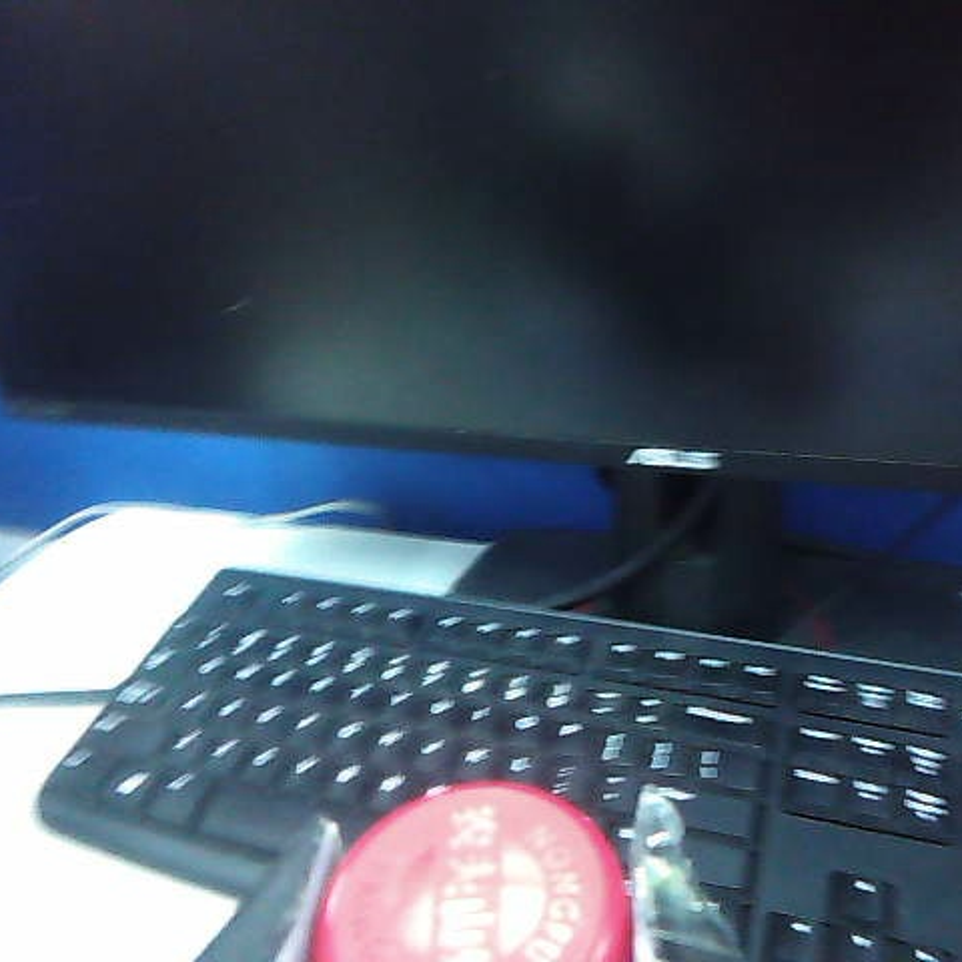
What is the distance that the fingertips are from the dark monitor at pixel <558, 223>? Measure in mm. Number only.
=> 234
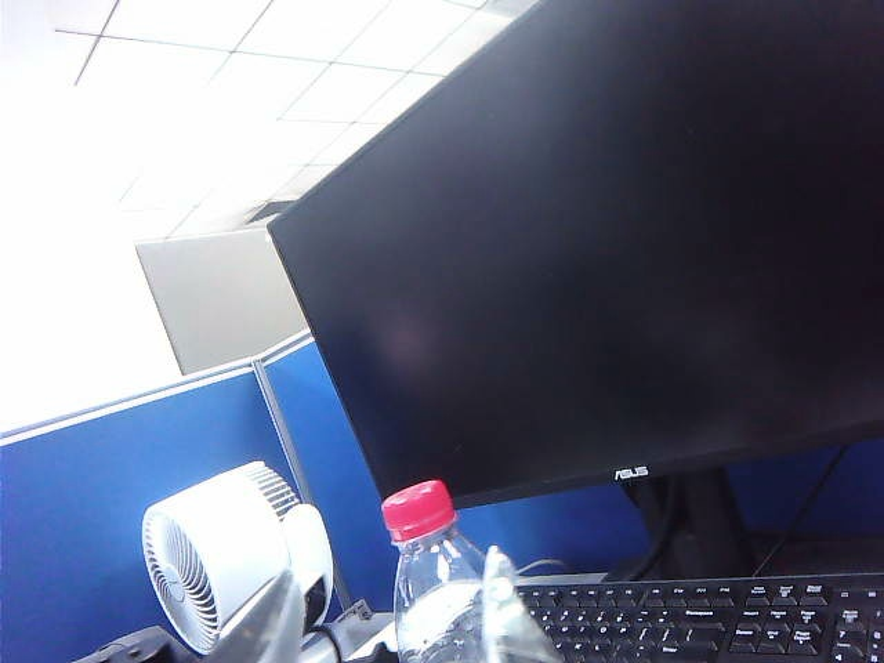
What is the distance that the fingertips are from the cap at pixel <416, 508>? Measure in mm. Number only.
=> 170
